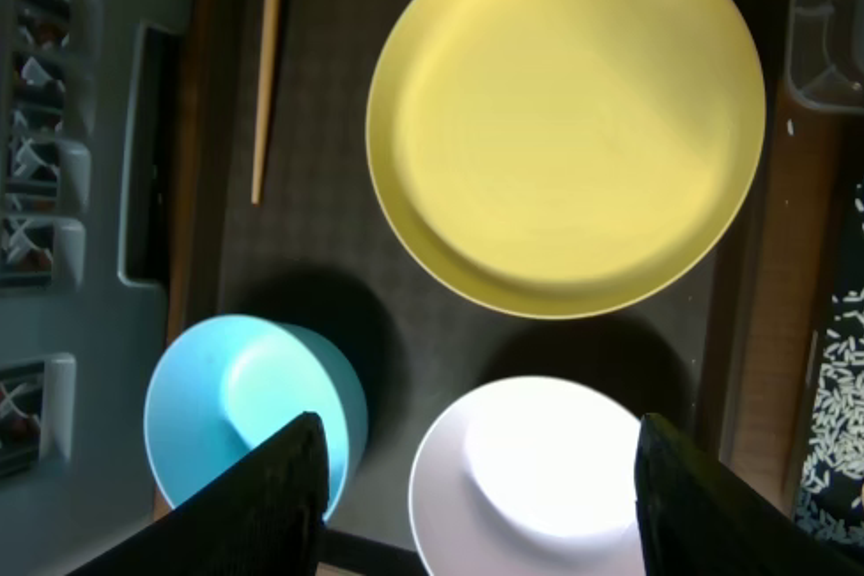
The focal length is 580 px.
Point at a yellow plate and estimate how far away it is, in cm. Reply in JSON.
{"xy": [569, 108], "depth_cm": 28.2}
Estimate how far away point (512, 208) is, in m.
0.290
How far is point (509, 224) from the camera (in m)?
0.290
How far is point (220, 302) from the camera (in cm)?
33.9
